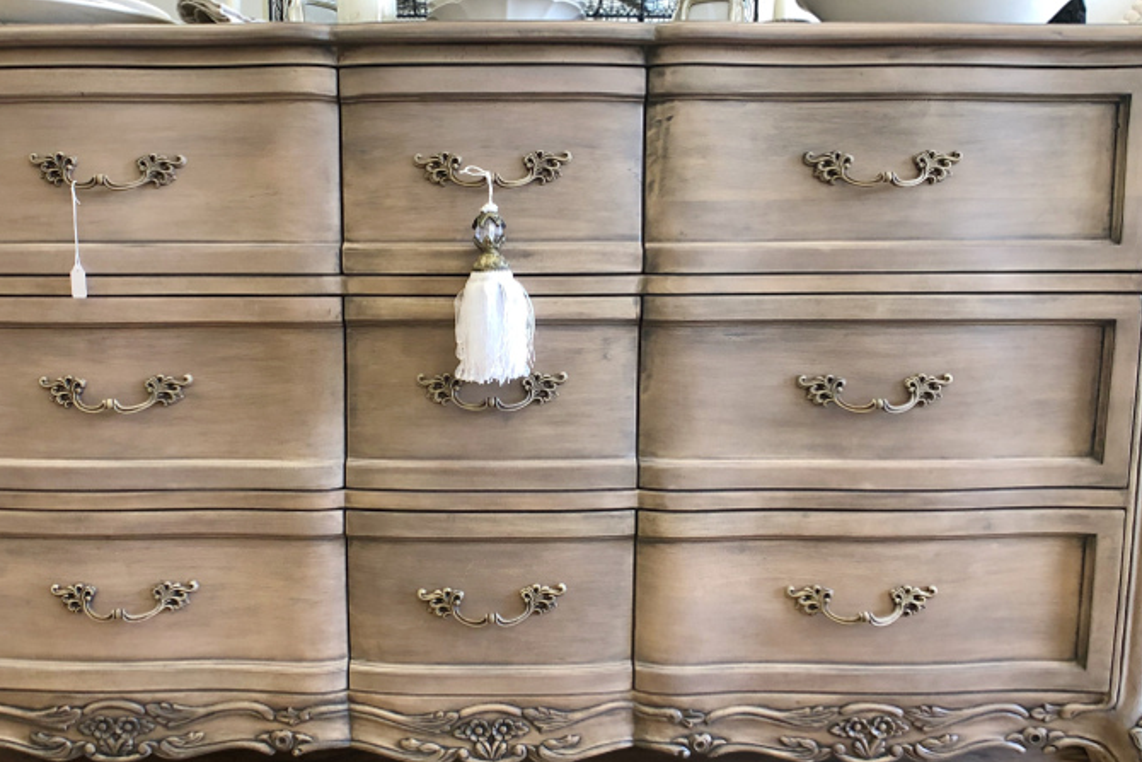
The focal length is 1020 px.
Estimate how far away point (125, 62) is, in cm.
105.2
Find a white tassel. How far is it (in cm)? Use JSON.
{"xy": [493, 309], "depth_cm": 99.8}
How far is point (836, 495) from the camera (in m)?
1.095
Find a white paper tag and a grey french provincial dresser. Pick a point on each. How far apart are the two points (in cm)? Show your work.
White paper tag: pixel (75, 229), depth ≈ 106.8 cm
Grey french provincial dresser: pixel (571, 525), depth ≈ 109.4 cm
Gap across the image ≈ 61.1 cm
Depth gap = 109.4 - 106.8 = 2.6 cm
Total distance = sqrt(gap across the image^2 + depth gap^2) = sqrt(61.1^2 + 2.6^2) = 61.2 cm
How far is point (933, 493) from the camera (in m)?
1.093
